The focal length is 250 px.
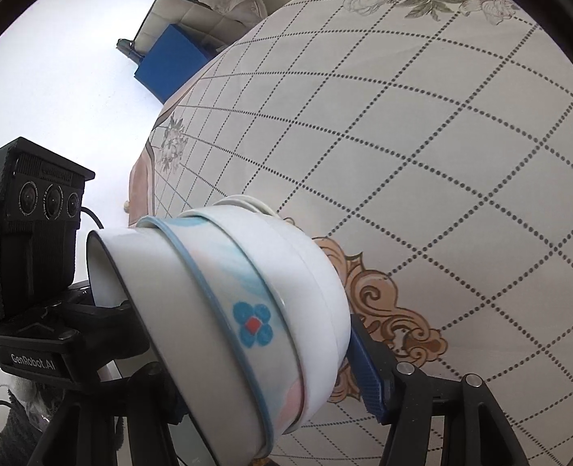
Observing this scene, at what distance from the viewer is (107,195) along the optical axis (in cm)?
76.5

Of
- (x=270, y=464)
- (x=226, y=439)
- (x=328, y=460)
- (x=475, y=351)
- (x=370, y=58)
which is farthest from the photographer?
(x=270, y=464)

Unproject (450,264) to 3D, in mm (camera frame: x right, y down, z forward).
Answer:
(112, 19, 143)

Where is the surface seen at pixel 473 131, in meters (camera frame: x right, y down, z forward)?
(0.127, -0.072, 0.124)

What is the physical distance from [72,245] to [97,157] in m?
0.88

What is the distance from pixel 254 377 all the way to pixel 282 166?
0.22 m

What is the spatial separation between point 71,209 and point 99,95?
3.313 feet

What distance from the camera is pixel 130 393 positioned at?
0.05 meters

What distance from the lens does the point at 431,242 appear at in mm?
153

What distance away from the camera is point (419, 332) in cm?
15.7

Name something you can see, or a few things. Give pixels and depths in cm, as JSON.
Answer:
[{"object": "blue box", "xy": [174, 64], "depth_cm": 77.0}]

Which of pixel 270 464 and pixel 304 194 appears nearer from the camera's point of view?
pixel 304 194

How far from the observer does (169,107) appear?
486mm

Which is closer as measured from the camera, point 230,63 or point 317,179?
point 317,179

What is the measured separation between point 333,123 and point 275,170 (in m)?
0.08

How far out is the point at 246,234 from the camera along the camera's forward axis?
7.9 centimetres

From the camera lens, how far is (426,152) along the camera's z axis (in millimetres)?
152

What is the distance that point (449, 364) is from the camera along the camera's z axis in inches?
5.38
